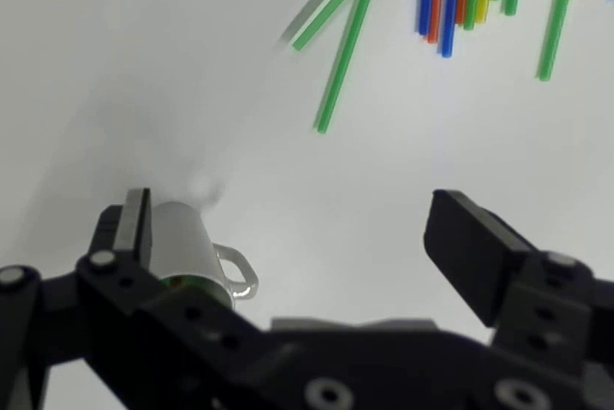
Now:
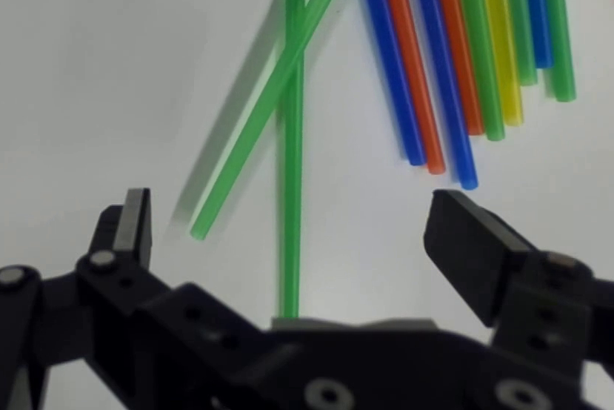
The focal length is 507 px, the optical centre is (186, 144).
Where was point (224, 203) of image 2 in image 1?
[313, 34]
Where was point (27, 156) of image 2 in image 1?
out of view
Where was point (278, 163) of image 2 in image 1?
[350, 16]
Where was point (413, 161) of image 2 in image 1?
[421, 32]
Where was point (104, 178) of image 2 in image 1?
[254, 1]
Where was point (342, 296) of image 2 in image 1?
[358, 112]
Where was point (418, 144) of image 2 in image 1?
[428, 22]
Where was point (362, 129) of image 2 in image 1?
[400, 6]
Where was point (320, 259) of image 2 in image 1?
[353, 85]
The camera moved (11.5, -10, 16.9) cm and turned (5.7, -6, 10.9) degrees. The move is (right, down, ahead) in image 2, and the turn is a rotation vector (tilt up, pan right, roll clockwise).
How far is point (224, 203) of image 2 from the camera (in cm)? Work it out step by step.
In image 1: (313, 34)
Lens distortion: small
Without the rotation = (313, 34) rotated by (-5.7, 6, -10.9) degrees = (349, 56)
Shift in y = 56 − 203 = -147 px
Pixels from centre = 56 − 144 = -88 px
Depth = (focal length × move down − pixels from centre × move ahead) / shift = (507 × (-10) − (-88) × 16.9) / (-147) = (-5070 − (-1487.2)) / (-147) = -3582.8 / (-147) = 24.4 cm
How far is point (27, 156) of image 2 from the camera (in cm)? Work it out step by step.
In image 1: out of view, so can't triangulate
Depth by eye ≈ 22.6 cm
